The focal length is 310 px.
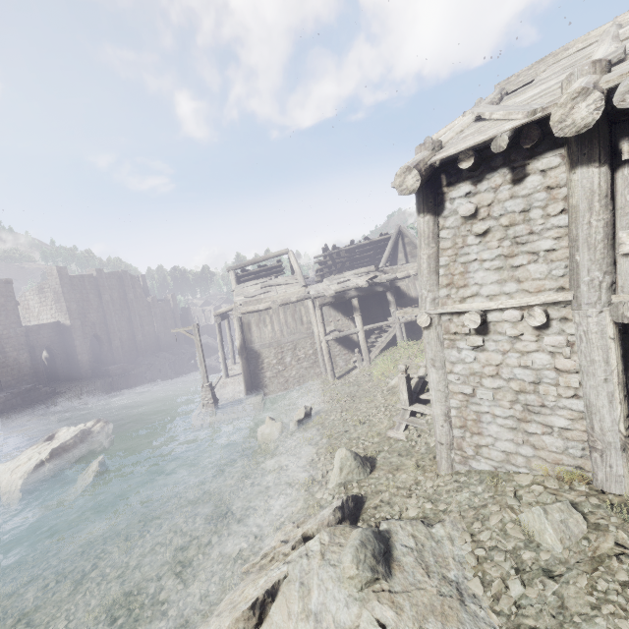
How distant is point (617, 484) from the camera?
4.79 meters

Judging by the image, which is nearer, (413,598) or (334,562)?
(413,598)

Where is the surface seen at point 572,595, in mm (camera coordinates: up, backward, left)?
(-3370, -3777, -3099)

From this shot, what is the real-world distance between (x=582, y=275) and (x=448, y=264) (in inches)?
84.5

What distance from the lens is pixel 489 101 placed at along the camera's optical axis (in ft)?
27.6

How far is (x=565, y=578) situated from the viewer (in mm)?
3967

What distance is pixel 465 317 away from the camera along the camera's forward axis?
5.95m

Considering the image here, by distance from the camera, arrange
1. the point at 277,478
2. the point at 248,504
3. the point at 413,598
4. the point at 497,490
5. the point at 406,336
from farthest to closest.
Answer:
the point at 406,336 → the point at 277,478 → the point at 248,504 → the point at 497,490 → the point at 413,598

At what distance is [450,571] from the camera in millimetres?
4730

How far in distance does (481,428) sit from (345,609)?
3932 mm

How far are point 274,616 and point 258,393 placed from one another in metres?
15.8

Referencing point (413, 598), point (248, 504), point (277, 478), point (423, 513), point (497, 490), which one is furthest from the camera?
point (277, 478)

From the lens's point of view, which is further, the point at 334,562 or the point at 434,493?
the point at 434,493

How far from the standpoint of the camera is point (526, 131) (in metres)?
5.01

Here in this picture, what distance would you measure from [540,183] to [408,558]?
6.44 meters

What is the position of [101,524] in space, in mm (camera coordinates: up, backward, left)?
(-6870, -10297, 6966)

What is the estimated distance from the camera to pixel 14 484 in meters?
12.4

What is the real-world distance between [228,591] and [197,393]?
22123 mm

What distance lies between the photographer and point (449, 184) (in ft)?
20.4

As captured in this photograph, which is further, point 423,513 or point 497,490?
point 423,513

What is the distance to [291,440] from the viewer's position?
12.4m

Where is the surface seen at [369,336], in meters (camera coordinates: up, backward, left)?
(-1.50, -21.27, -3.69)

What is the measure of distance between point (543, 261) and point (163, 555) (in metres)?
10.7
